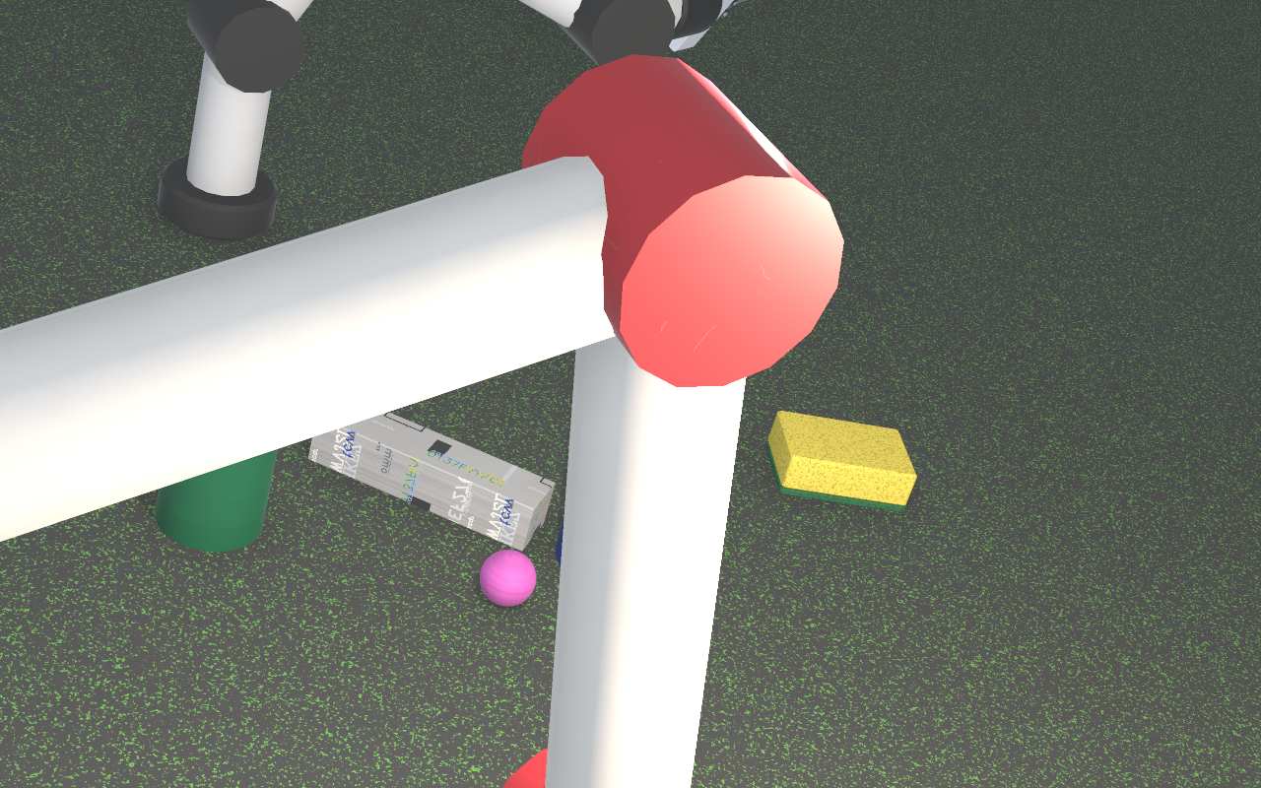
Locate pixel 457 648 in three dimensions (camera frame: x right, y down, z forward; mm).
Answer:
(-117, 173, 1294)

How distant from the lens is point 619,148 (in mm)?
671

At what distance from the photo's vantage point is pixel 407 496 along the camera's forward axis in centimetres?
141.9

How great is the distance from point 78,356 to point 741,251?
0.224 meters

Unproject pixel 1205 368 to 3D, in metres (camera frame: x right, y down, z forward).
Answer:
(0.596, -0.026, 1.980)

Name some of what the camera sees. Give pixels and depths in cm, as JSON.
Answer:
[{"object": "ball", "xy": [507, 577], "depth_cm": 132.2}, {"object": "sponge", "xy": [839, 461], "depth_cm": 155.7}]

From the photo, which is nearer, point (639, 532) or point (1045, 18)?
point (639, 532)

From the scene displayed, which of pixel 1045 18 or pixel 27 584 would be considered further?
pixel 1045 18

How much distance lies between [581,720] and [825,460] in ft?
2.502

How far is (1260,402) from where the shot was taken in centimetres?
194.6

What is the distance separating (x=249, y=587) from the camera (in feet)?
4.240

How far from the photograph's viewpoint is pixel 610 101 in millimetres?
688

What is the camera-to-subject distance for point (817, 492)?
1.566m

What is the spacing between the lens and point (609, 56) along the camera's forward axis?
1.593 metres

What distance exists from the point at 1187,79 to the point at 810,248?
2314 millimetres

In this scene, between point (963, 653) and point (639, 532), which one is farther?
point (963, 653)

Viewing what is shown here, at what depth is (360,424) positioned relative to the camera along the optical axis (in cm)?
142.2

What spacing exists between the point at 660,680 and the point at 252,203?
0.992m
